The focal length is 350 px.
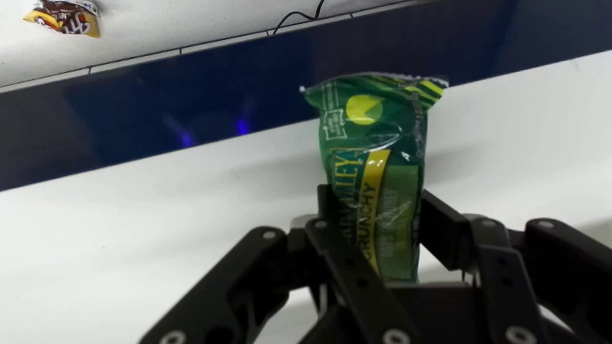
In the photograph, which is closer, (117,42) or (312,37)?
(312,37)

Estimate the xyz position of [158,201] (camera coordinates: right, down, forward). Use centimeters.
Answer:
(-7.4, 1.6, 17.2)

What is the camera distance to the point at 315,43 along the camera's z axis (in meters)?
0.188

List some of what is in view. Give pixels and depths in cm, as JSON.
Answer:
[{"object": "white floor", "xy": [167, 214], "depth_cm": 18.1}]

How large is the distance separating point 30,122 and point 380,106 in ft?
0.543

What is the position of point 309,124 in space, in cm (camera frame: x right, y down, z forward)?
(0.0, -2.0, 15.6)

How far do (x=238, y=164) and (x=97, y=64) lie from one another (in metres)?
0.794

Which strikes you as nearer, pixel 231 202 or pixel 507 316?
pixel 507 316

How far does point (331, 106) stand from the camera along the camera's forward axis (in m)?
0.139

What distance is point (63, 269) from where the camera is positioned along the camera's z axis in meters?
0.196

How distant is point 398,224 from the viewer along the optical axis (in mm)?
142

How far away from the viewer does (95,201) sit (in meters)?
0.161

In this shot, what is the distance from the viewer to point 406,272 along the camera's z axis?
0.146m

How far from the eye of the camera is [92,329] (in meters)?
0.263

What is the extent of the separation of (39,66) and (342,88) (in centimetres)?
88.3

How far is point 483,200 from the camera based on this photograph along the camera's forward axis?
255 millimetres

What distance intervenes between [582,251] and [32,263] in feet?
0.799

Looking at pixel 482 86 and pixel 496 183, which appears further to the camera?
pixel 496 183
